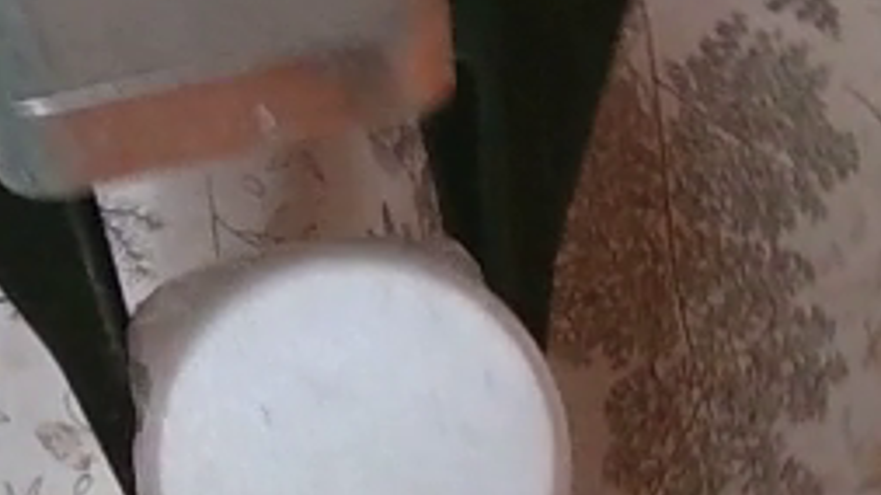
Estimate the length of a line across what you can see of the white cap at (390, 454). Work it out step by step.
True span: about 3.8 cm
Edges: (139, 477), (569, 439)
Span in the image = sqrt((569 - 139)^2 + (477 - 439)^2) = 432 px
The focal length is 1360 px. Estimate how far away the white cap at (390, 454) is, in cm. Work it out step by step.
Depth = focal length * true span / span in the image = 1360 * 3.8 / 432 = 12.0 cm
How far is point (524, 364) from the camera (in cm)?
12.2
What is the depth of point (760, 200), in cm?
36.0
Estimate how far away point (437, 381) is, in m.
0.121
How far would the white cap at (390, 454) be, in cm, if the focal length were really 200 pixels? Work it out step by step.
Depth = focal length * true span / span in the image = 200 * 3.8 / 432 = 1.8 cm
